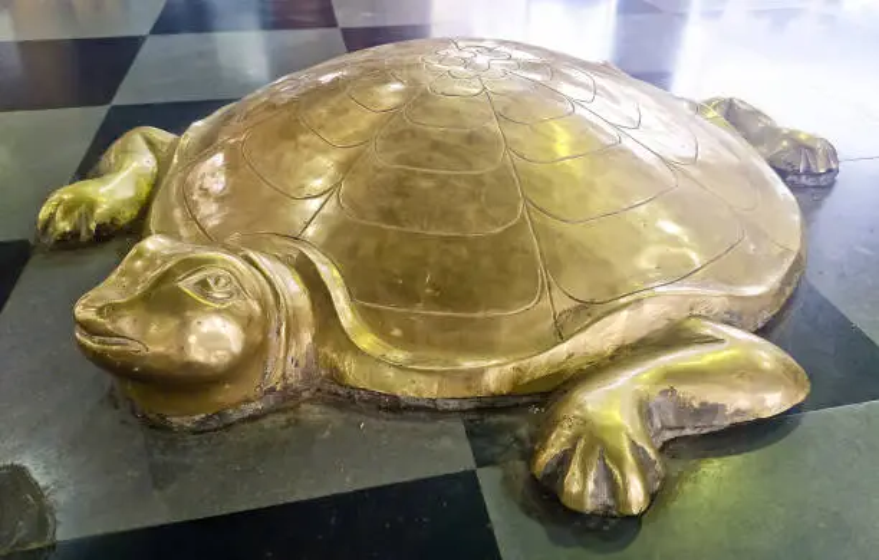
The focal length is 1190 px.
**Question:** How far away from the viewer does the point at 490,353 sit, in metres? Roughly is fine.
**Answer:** Roughly 1.34m.

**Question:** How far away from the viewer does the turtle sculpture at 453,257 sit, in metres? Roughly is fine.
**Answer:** Roughly 1.35m.

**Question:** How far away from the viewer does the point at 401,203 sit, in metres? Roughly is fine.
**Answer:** Roughly 1.38m.

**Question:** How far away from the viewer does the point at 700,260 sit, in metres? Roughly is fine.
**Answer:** Roughly 1.40m.

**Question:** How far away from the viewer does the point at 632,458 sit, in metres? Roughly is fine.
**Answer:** Roughly 1.27m.

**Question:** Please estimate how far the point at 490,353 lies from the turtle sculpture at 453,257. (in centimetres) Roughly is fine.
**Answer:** Roughly 12cm.

